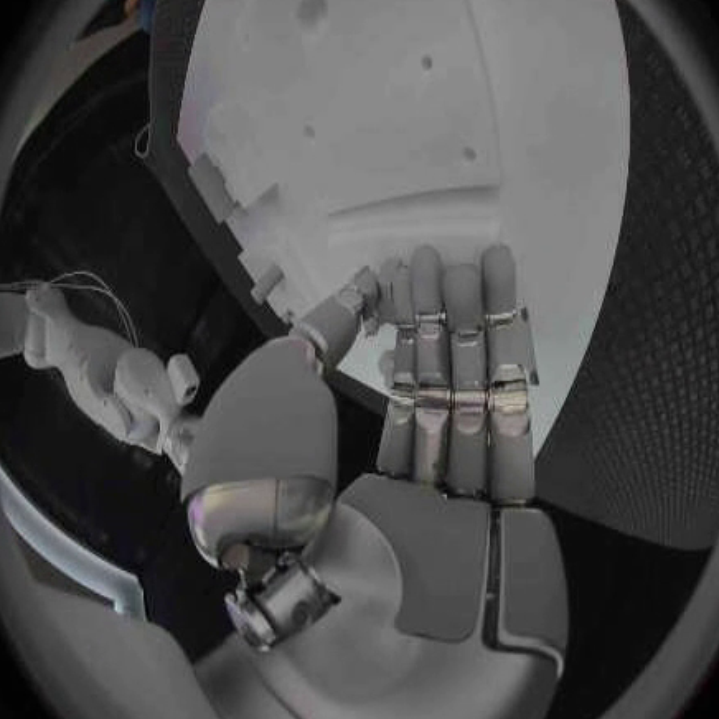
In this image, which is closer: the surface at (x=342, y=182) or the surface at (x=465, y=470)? the surface at (x=465, y=470)
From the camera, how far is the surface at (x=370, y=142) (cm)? 8.3 centimeters
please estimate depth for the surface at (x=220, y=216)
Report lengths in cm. 18.1 centimeters
